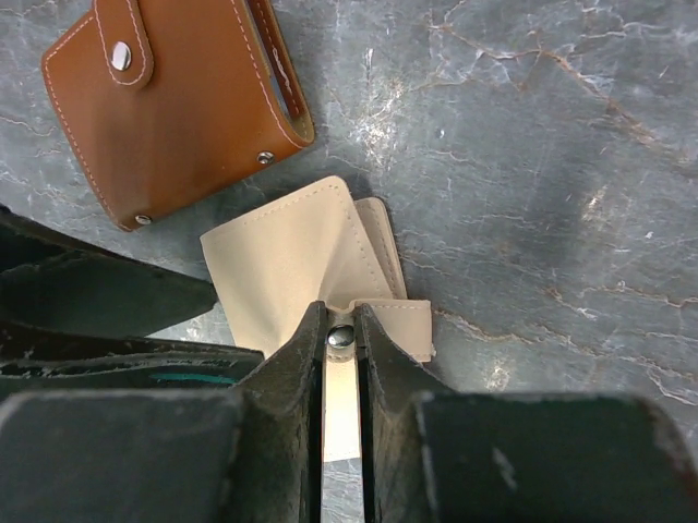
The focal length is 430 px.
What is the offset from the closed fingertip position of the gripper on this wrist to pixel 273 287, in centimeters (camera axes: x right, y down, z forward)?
(-2.6, -0.8, 1.5)

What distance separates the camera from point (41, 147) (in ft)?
0.706

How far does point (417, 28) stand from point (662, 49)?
2.61 inches

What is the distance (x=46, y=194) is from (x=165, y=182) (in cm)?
10.3

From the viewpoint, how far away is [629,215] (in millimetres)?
123

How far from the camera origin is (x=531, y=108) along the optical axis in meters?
0.125

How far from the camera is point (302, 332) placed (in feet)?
0.373

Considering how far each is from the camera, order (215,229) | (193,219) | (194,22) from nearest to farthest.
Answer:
(194,22) → (215,229) → (193,219)

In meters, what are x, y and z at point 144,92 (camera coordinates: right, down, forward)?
(-0.076, -0.064, 0.158)

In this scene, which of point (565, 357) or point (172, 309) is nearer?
point (565, 357)

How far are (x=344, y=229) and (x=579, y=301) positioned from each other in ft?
0.262

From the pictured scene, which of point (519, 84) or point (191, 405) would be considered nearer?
point (191, 405)

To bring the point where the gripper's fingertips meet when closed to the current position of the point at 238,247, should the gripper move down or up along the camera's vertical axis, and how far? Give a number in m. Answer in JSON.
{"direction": "up", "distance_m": 0.024}

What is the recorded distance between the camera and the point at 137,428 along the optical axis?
1.28 inches

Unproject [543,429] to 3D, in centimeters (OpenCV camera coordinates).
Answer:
(1.5, 1.3, 3.2)

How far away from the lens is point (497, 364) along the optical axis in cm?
15.2

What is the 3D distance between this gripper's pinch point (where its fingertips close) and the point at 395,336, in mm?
22

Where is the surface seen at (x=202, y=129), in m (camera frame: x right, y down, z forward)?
(-0.052, -0.048, 0.154)

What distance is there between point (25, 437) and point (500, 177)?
131mm

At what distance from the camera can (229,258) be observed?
0.169 metres

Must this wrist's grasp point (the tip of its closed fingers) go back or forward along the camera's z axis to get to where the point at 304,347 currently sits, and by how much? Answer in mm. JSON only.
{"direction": "back", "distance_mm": 47}

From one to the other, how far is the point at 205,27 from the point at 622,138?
0.133m

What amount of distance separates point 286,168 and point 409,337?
0.257 ft

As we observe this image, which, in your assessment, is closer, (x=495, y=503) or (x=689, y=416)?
(x=495, y=503)

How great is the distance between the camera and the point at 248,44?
13.6cm

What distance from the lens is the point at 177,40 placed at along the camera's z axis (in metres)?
0.146

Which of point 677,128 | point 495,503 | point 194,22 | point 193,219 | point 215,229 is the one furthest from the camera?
point 193,219
